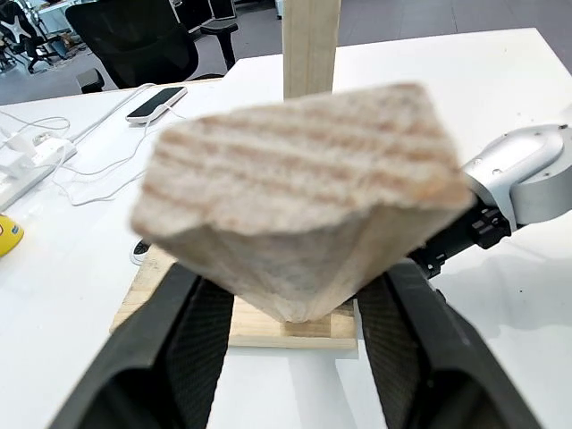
Point (540, 139) appears at a camera distance of 6.9 inches.
distance from point (41, 404) to point (93, 332) is roughly 2.6 inches
Measured from the camera, the farther of point (32, 321) and point (172, 294) is point (32, 321).
The camera is separated from point (93, 332) by 10.5 inches.
Point (32, 321) lies at a distance from point (172, 294) of about 13.7 inches.
From the look of it, point (145, 250) is 12.7 inches from the camera.
Looking at point (41, 404) and point (522, 169), what sits nearer the lens is point (522, 169).
